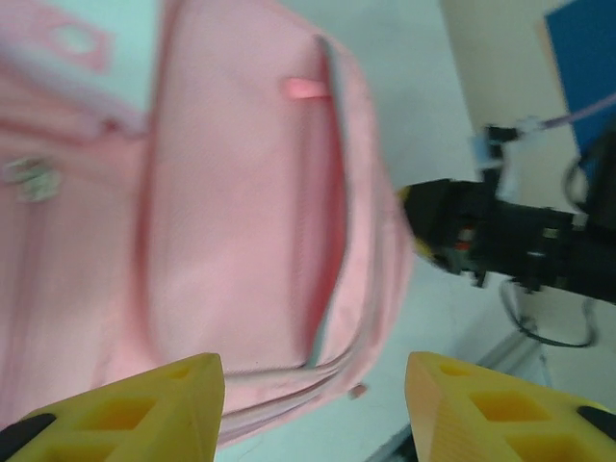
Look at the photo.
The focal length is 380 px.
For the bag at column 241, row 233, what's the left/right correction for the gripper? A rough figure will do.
4 cm to the left
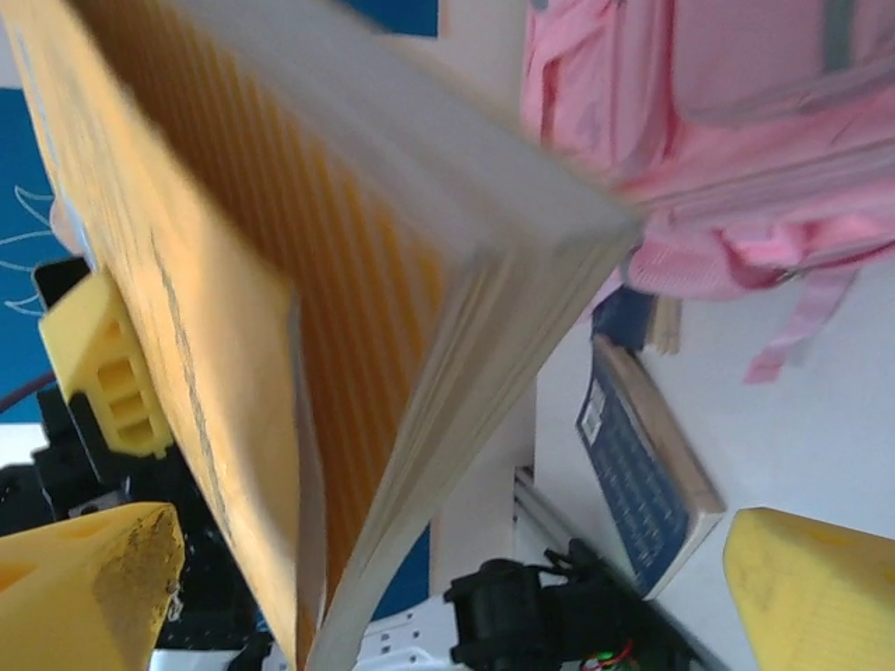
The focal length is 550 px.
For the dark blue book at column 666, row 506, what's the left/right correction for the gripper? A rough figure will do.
16 cm to the right
